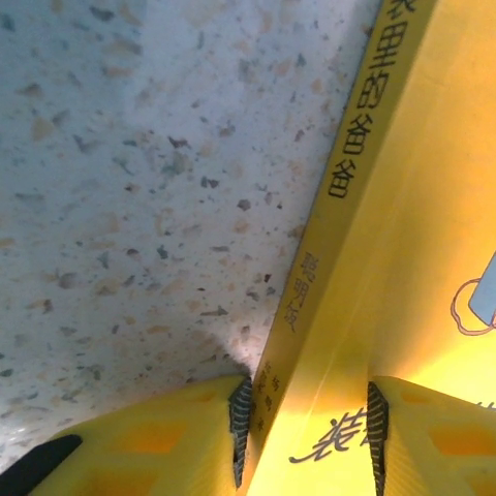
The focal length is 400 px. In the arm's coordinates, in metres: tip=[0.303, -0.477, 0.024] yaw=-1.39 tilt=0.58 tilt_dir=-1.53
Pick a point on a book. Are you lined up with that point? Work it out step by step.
Book: at (463, 260)
Spot straight below the gripper: (307, 395)
Offset right in the image ≈ 0.035 m
Offset up in the image ≈ 0.029 m
Image right, in the arm's axes = (cos(yaw), sin(yaw)) = (cos(-1.39), sin(-1.39)) = (0.180, -0.984)
Image up, in the arm's axes = (-sin(yaw), cos(yaw)) = (0.984, 0.180)
Move = offset right × image right + offset up × image up = 0.035 × (0.180, -0.984) + 0.029 × (0.984, 0.180) = (0.035, -0.029) m
Goal = tip + move = (0.303, -0.477) + (0.035, -0.029) = (0.338, -0.506) m
Length of the move = √(0.035² + (-0.029)²) = 0.045 m
Lined up (within 0.02 m)? 0.045 ≥ 0.02, so no
